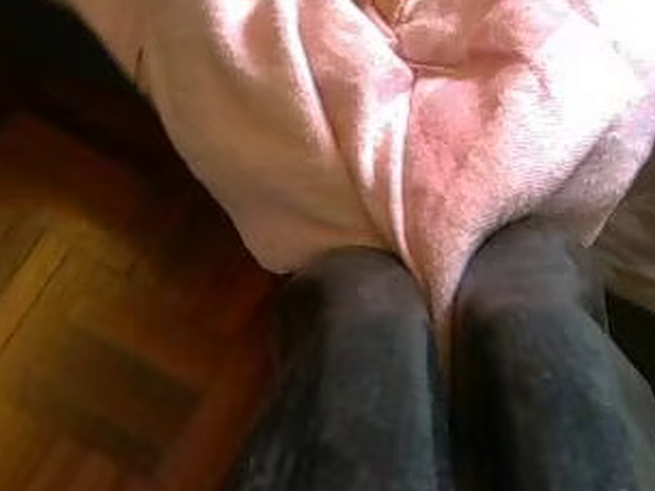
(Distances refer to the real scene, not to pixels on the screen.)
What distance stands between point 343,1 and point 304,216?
0.030m

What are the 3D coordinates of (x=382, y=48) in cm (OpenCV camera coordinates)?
(0.6, -2.3, 10.1)

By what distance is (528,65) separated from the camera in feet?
0.308

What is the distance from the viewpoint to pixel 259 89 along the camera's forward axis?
4.01 inches

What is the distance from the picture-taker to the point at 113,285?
0.741 m

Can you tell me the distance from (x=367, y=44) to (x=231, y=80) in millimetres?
17

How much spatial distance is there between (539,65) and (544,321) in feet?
0.123

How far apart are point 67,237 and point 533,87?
699mm

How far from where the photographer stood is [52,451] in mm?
704

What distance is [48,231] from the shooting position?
29.41 inches

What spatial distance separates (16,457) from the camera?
2.298 ft

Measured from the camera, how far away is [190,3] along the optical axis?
11.6 cm

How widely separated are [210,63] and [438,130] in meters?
0.035

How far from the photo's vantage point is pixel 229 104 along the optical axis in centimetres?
10.5

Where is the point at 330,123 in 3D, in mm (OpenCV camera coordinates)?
(0, -14, 97)

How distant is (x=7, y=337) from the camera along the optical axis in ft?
2.371

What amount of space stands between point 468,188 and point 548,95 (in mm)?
16

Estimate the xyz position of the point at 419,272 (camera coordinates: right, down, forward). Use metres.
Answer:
(0.009, 0.003, 0.082)
